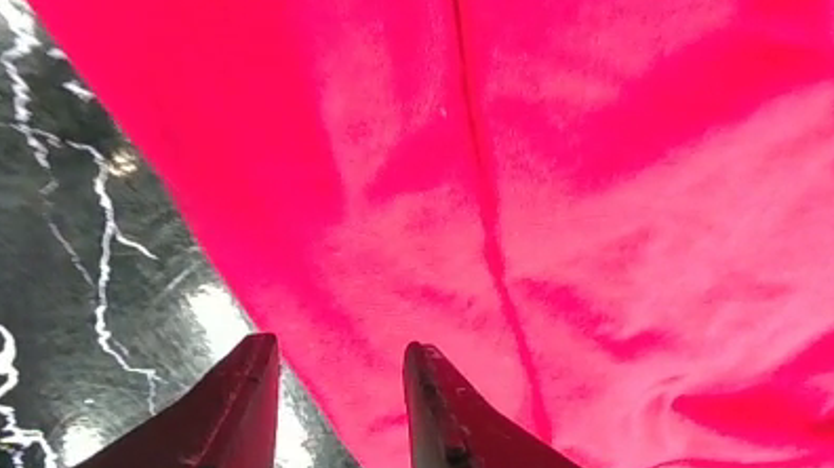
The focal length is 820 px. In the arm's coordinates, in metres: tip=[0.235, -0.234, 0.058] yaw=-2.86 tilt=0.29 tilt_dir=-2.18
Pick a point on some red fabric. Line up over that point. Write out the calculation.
Red fabric: at (548, 57)
Spot straight below the gripper: (302, 227)
Gap right in the image ≈ 0.049 m
Gap up in the image ≈ 0.037 m
Image right, in the arm's axes = (cos(yaw), sin(yaw)) = (cos(-2.86), sin(-2.86)) = (-0.961, -0.278)
Image up, in the arm's axes = (-sin(yaw), cos(yaw)) = (0.278, -0.961)
Move = gap right · image right + gap up · image up = 0.049 · (-0.961, -0.278) + 0.037 · (0.278, -0.961) = (-0.037, -0.049) m
New position = tip + move = (0.235, -0.234) + (-0.037, -0.049) = (0.198, -0.283) m
Distance to move = √((-0.037)² + (-0.049)²) = 0.061 m
Lined up already (within 0.02 m)? 0.061 ≥ 0.02, so no
